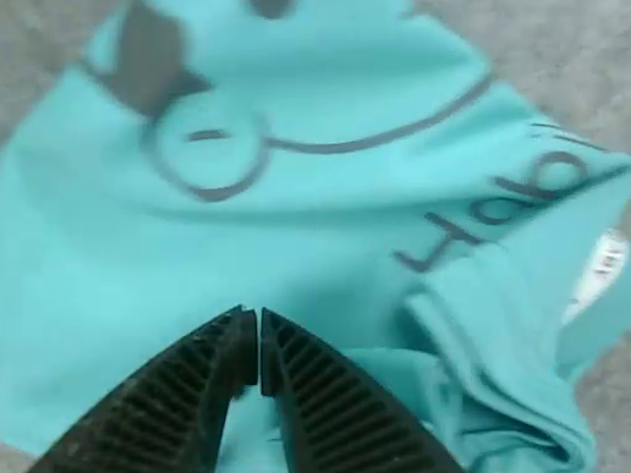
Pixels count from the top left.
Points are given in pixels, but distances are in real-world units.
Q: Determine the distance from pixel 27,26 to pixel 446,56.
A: 10.4 cm.
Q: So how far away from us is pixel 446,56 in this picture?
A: 14.3 cm.
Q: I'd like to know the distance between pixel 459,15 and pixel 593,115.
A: 4.6 cm.
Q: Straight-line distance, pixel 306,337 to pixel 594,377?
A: 11.4 cm.
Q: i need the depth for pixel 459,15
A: 14.4 cm.
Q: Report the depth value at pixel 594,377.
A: 18.2 cm.
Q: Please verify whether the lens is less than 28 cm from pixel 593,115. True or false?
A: True.
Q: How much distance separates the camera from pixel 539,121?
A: 15.0 cm.
